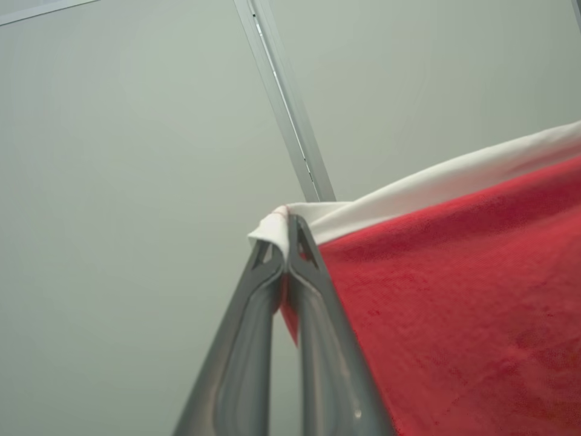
Q: Is the pale wall at x=69, y=212 less than 30 cm away from where the picture was taken? Write 1 for yes and 0 for no.
A: 0
Q: Let me check the distance from the pale wall at x=69, y=212 to the metal strip at x=284, y=109.
A: 46.0 cm
Q: I'd like to know which is nearer the camera: the spot at pixel x=99, y=116 or the metal strip at x=284, y=109.
A: the spot at pixel x=99, y=116
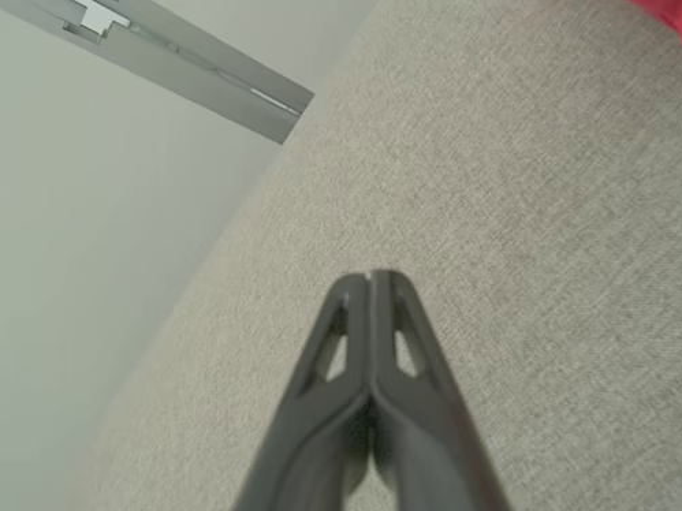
Q: Is the spot at pixel x=528, y=167 less than 10 cm away from where the picture was taken? Write 1 for yes and 0 for no.
A: 0
Q: Let me check the distance from the spot at pixel x=86, y=384 to the spot at pixel x=663, y=222.
A: 86.6 cm
Q: I'd like to know which is nearer the camera: the spot at pixel x=250, y=279 or the spot at pixel x=465, y=309.
A: the spot at pixel x=465, y=309
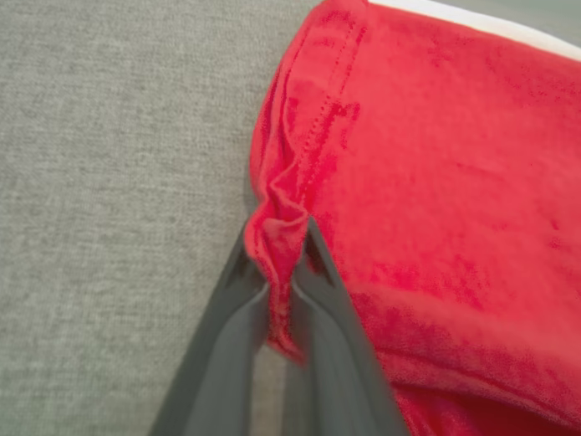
Q: Is the garment at x=527, y=192 less than 27 cm away from where the picture was taken? Write 1 for yes and 0 for no.
A: 1
Q: Let me check the distance from the spot at pixel x=128, y=101 to the garment at x=527, y=192.
A: 11.6 cm
